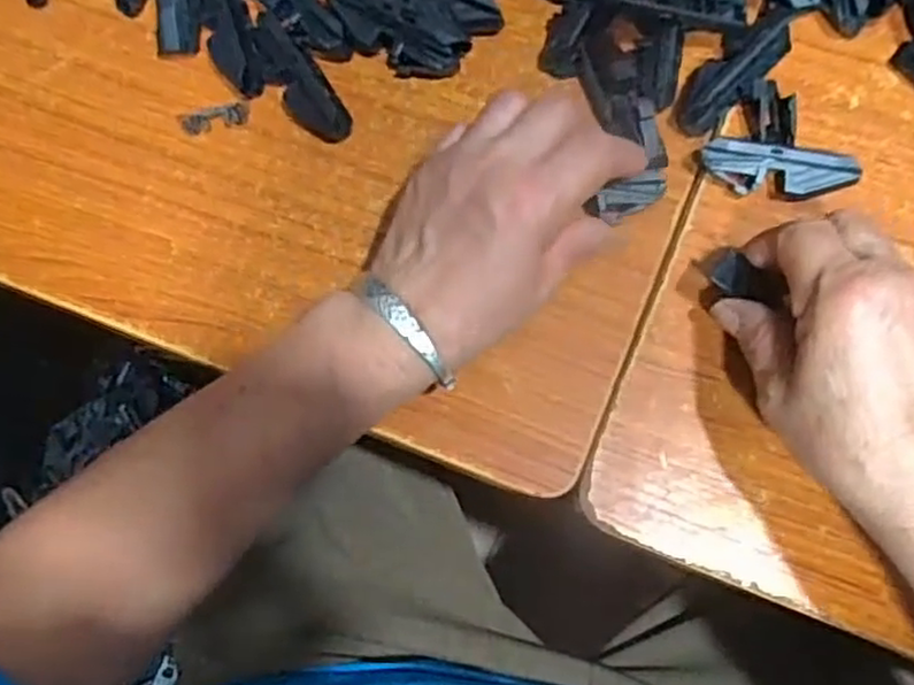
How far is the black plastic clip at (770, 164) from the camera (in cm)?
37.2
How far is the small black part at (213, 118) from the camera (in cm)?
39.8
